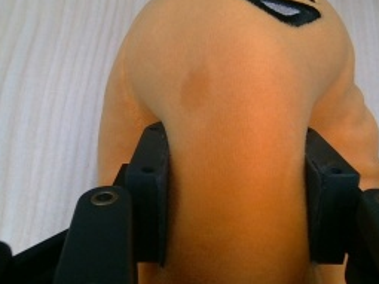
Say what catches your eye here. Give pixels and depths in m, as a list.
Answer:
- orange toy (241, 101): 0.081 m

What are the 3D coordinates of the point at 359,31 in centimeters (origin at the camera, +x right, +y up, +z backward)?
(12.2, 7.9, -22.5)

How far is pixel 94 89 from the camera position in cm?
21.8

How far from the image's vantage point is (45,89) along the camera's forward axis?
0.220 metres

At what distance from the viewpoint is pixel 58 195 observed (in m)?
0.198

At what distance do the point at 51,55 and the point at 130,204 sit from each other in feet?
0.638

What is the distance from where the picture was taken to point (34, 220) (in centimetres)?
19.4

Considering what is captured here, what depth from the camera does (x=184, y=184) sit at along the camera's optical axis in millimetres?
83

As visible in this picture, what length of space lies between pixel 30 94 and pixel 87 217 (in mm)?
183

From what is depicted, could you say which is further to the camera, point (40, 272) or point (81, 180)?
point (81, 180)

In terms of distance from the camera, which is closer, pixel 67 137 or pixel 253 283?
pixel 253 283

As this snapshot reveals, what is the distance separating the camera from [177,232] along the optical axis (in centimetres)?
8.3

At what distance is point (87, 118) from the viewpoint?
212 millimetres

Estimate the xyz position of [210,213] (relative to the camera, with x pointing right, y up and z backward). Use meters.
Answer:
(0.005, -0.018, -0.080)

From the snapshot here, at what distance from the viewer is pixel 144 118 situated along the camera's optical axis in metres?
0.113

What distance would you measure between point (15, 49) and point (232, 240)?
222 mm
